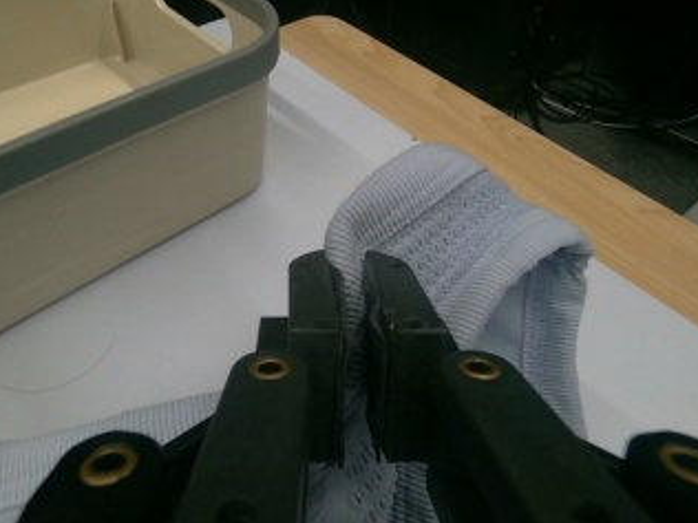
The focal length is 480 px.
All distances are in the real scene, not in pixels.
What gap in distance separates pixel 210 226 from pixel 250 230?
0.021m

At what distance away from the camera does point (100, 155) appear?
0.168 metres

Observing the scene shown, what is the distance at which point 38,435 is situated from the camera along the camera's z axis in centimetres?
17.2

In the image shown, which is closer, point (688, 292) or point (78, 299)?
point (78, 299)

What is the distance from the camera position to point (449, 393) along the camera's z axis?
0.067m

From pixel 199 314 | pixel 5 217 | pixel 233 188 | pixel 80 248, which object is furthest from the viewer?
pixel 233 188

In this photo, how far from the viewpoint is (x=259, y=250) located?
24.0cm

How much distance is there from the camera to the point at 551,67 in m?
1.651

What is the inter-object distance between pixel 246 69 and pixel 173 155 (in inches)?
1.84

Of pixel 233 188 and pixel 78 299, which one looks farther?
pixel 233 188

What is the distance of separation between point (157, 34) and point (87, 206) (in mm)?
163

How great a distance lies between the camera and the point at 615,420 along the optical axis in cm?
20.7

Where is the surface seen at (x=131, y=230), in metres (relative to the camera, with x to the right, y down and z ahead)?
(-0.099, -0.014, 0.210)

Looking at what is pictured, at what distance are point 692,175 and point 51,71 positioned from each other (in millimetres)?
1631

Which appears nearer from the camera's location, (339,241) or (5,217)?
(339,241)

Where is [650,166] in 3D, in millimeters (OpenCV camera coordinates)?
(854, -271, 1448)

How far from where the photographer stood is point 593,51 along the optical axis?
1.735 meters

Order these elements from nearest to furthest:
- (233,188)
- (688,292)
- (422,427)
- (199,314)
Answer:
(422,427) → (199,314) → (233,188) → (688,292)

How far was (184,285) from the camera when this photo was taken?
0.727 feet

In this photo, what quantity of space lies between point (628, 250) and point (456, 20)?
1.230m

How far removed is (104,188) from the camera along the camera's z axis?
18.1 cm

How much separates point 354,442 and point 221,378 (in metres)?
0.119

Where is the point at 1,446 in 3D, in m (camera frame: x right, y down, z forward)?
(-0.129, 0.069, 0.165)
